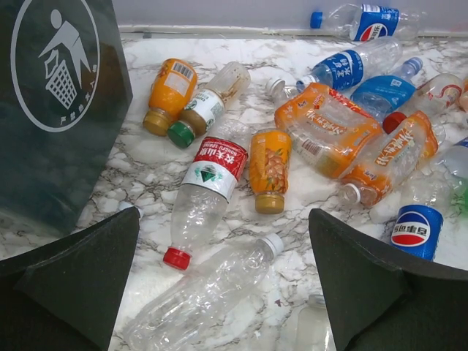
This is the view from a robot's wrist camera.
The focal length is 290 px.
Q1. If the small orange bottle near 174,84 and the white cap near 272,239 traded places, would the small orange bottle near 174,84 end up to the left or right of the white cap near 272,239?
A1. right

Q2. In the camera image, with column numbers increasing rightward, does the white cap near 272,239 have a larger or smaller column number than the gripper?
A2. larger

